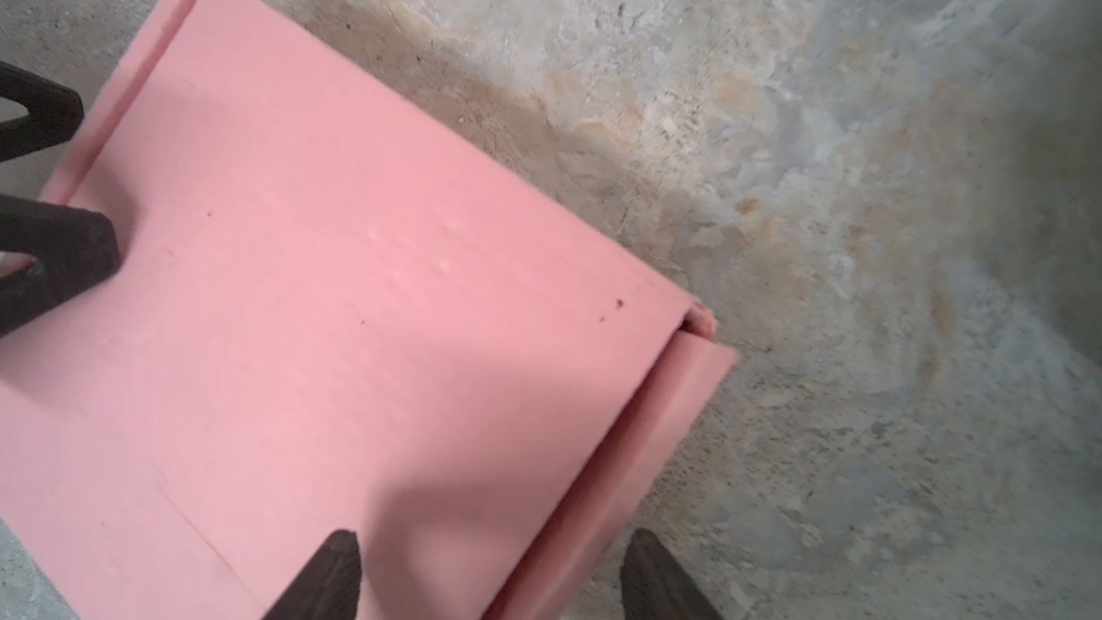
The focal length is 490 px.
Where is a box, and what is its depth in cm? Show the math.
Pixel: (338, 301)
Endpoints: (107, 281), (570, 599)
Size in the image = √((570 − 107)² + (599 − 281)²) = 562 px
True size ≈ 13.0 cm
Distance from the camera = focal length × true size ÷ size in the image = 490 × 13.0 ÷ 562 = 11.3 cm
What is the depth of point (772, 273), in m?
0.130
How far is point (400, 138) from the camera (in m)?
0.112
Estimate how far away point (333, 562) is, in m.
0.084
